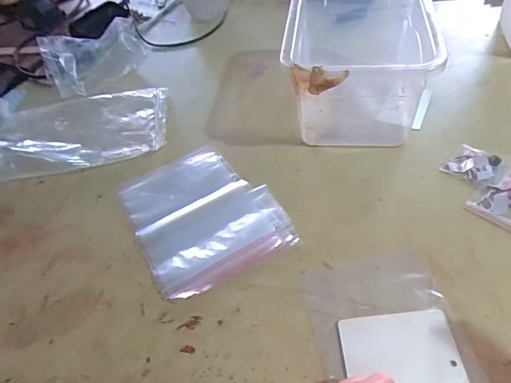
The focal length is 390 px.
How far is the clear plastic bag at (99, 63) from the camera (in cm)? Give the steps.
Opposite edges: (45, 74), (148, 48)
Actual span ≈ 18.4 cm
Span in the image = √((148 - 45)² + (74 - 48)²) = 106 px
Distance = focal length × actual span / span in the image = 390 × 18.4 / 106 = 67.7 cm
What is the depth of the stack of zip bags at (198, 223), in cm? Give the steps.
Opposite edges: (143, 254), (270, 191)
Actual span ≈ 16.6 cm
Span in the image = √((270 - 143)² + (254 - 191)²) = 142 px
Distance = focal length × actual span / span in the image = 390 × 16.6 / 142 = 45.6 cm
